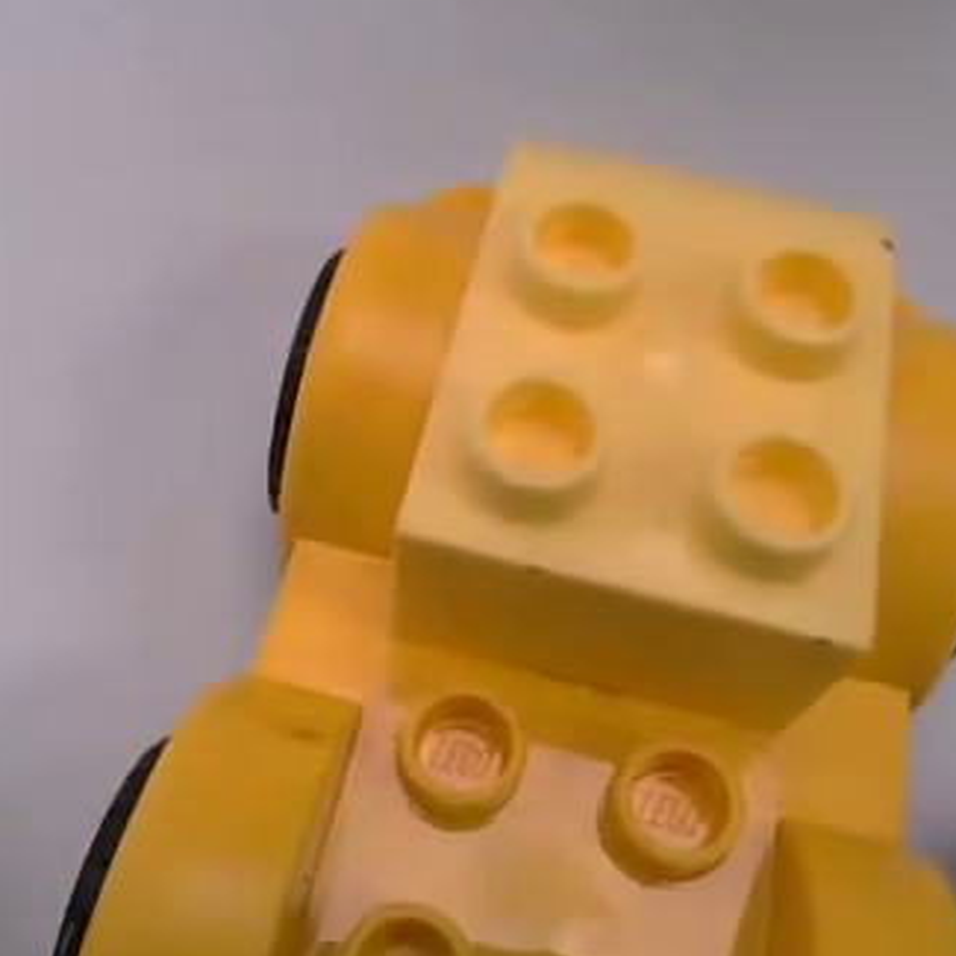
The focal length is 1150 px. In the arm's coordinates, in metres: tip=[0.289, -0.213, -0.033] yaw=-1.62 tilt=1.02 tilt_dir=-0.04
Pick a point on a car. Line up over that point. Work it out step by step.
Car: at (498, 692)
Spot straight below the gripper: (440, 828)
Error right in the image ≈ 0.005 m
Error up in the image ≈ 0.006 m
Image right, in the arm's axes = (cos(yaw), sin(yaw)) = (cos(-1.62), sin(-1.62)) = (-0.049, -0.999)
Image up, in the arm's axes = (-sin(yaw), cos(yaw)) = (0.999, -0.049)
Move = error right × image right + error up × image up = 0.005 × (-0.049, -0.999) + 0.006 × (0.999, -0.049) = (0.006, -0.005) m
Goal = tip + move = (0.289, -0.213) + (0.006, -0.005) = (0.295, -0.218) m
Length of the move = √(0.006² + (-0.005)²) = 0.008 m
Lined up before moving (within 0.02 m)? 0.008 < 0.02, so yes
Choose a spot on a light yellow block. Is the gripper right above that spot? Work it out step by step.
Light yellow block: at (663, 386)
Spot straight below the gripper: (440, 828)
Error right in the image ≈ 0.016 m
Error up in the image ≈ 0.023 m
Image right, in the arm's axes = (cos(yaw), sin(yaw)) = (cos(-1.62), sin(-1.62)) = (-0.049, -0.999)
Image up, in the arm's axes = (-sin(yaw), cos(yaw)) = (0.999, -0.049)
Move = error right × image right + error up × image up = 0.016 × (-0.049, -0.999) + 0.023 × (0.999, -0.049) = (0.022, -0.017) m
Goal = tip + move = (0.289, -0.213) + (0.022, -0.017) = (0.311, -0.230) m
Length of the move = √(0.022² + (-0.017)²) = 0.028 m
Lined up (within 0.02 m)? 0.028 ≥ 0.02, so no
